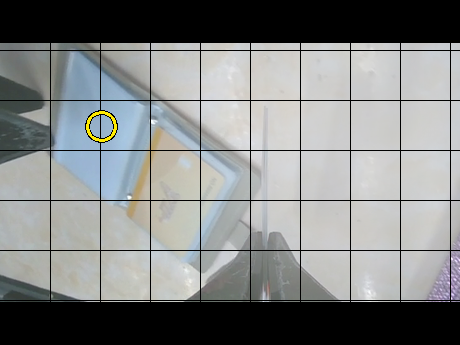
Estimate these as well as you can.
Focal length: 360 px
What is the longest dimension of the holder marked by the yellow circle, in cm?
15.7 cm.
